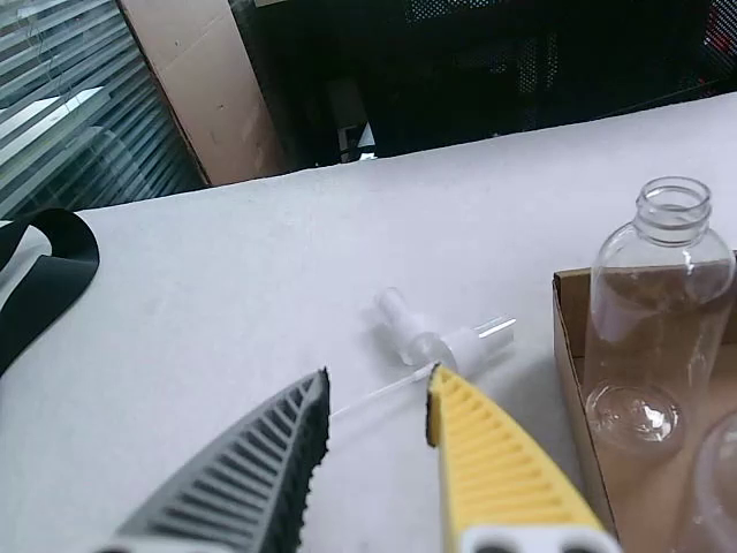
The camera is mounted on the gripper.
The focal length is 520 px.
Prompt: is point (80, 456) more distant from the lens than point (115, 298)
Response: No

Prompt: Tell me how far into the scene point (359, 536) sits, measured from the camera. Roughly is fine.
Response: 0.22 m

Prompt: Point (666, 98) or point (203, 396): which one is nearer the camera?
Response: Point (203, 396)

